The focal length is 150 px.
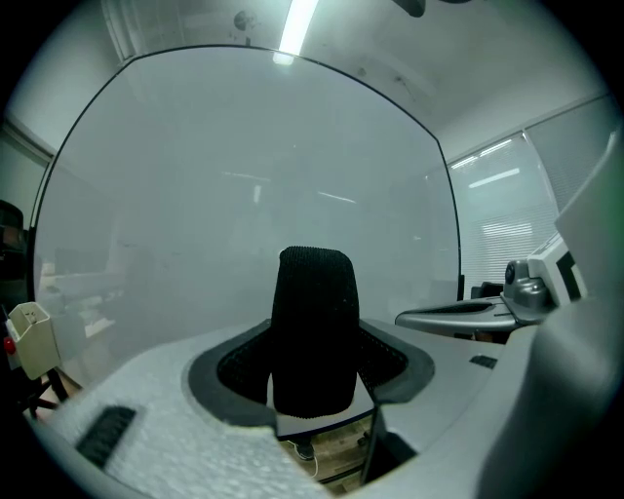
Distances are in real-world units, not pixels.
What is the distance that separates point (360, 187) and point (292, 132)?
141mm

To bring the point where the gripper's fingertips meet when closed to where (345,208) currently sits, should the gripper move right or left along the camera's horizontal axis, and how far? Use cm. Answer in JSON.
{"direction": "right", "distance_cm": 4.2}

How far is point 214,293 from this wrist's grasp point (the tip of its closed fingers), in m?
0.123

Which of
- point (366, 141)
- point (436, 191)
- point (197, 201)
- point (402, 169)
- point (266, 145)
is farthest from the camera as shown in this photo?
point (436, 191)

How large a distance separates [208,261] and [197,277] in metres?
0.022

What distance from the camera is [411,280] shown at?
0.849 ft

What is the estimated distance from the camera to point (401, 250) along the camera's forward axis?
252 mm

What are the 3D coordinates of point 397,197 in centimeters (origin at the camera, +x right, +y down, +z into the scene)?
(17.0, -10.3, 26.3)

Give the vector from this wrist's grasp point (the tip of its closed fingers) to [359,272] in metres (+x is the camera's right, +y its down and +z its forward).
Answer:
(0.062, -0.018, 0.102)

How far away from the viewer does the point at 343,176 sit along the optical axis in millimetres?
218

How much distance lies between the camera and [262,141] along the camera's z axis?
176 millimetres

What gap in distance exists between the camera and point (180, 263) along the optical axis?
0.132 meters

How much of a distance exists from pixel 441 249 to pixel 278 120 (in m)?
0.466

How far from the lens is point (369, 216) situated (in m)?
0.229

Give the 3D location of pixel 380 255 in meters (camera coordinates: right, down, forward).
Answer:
(0.113, 0.012, 0.231)

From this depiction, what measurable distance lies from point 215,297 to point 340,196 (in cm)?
21.3

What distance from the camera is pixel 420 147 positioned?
1.136 feet

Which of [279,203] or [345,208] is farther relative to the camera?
[345,208]

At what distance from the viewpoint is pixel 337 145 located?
0.222 meters

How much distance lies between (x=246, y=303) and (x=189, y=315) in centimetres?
6.9

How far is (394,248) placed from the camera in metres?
0.245

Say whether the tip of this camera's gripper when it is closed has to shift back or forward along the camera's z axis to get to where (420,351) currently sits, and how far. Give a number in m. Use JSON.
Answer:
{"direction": "back", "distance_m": 0.059}

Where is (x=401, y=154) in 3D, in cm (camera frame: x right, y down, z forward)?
(21.7, -23.2, 29.3)

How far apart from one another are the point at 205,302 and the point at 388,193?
0.334m

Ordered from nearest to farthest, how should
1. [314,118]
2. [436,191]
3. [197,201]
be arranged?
[197,201] < [314,118] < [436,191]

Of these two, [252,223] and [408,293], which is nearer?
[252,223]
